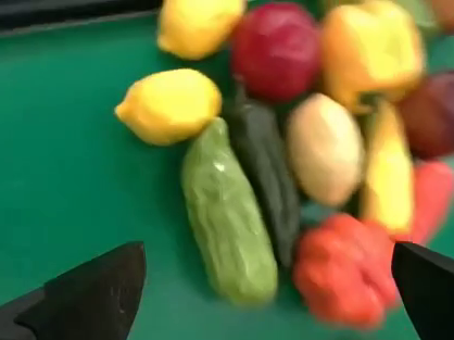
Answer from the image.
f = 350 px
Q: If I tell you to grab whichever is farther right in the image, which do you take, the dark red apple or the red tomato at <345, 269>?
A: the red tomato
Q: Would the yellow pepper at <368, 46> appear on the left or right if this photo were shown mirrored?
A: left
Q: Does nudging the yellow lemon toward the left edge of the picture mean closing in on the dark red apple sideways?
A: no
